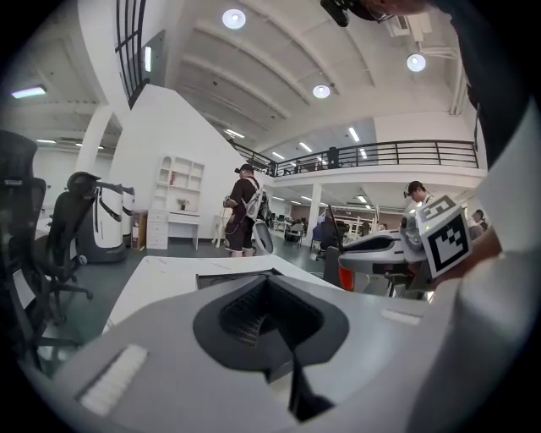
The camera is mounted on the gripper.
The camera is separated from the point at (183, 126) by 90.4 inches.
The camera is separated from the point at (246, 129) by 253.1 inches.
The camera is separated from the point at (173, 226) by 100.4 inches.
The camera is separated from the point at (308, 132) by 190.7 inches.
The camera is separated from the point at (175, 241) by 103.0 inches.
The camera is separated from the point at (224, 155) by 121.3 inches.
